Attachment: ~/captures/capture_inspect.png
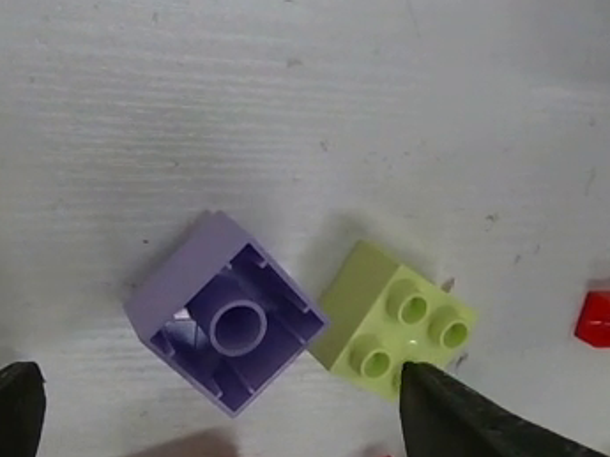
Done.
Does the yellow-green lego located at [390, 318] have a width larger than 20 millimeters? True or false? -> True
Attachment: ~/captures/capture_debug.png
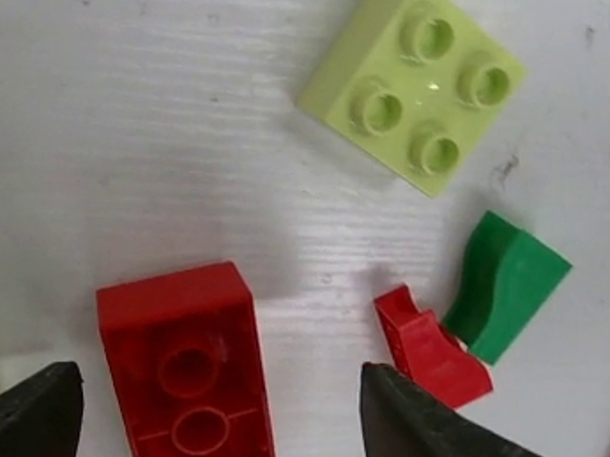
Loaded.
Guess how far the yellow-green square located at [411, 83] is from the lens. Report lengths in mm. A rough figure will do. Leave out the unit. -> 134
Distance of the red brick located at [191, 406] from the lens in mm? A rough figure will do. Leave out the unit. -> 151
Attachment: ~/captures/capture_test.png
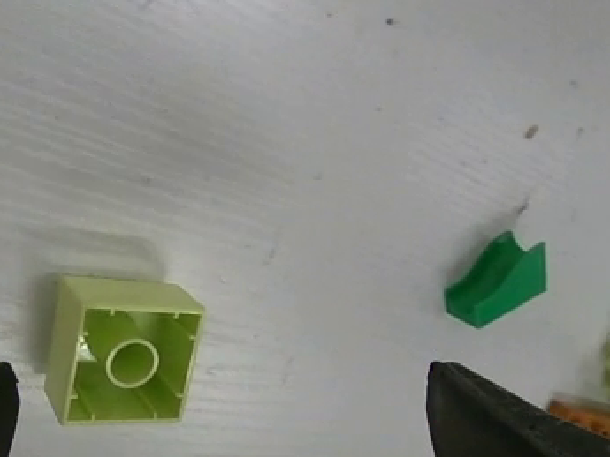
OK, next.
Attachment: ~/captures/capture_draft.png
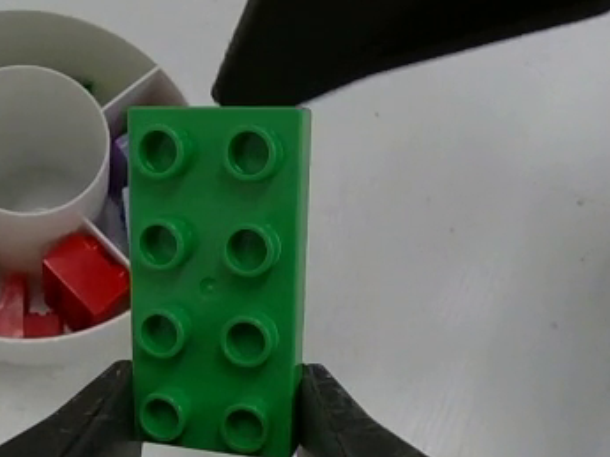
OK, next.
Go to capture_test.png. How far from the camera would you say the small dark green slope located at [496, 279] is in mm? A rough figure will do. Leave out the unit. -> 231
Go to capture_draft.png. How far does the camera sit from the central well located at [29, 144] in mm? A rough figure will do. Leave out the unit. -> 297
